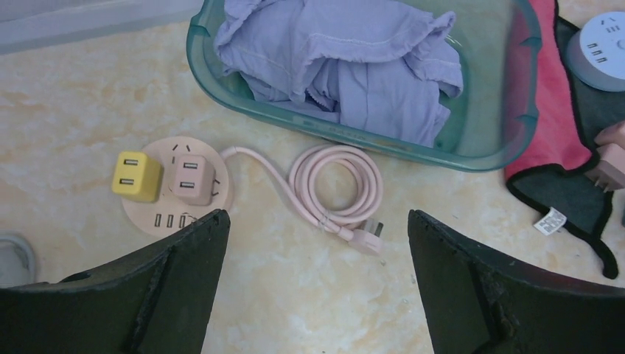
Operator: To centre the yellow plug at pixel column 137, row 175, which direction would be productive to pan, left or right? Answer in JSON.
Robot: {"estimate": "left"}
Operator: If the gripper's lateral error is its position minus the pink USB plug at pixel column 194, row 177's, with rightward positive in the camera view, is that error positive or negative? Answer in JSON.
Robot: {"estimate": "positive"}
Operator: Suppose someone pokes the pink USB plug at pixel column 194, row 177 so it slides left in the picture; does it go toward the centre or away from the centre of the frame? Answer in JSON.
Robot: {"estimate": "away from the centre"}
Operator: Would you be wrong to say the yellow plug at pixel column 137, row 175 is in neither the centre nor the right of the picture? Answer in JSON.
Robot: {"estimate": "no"}
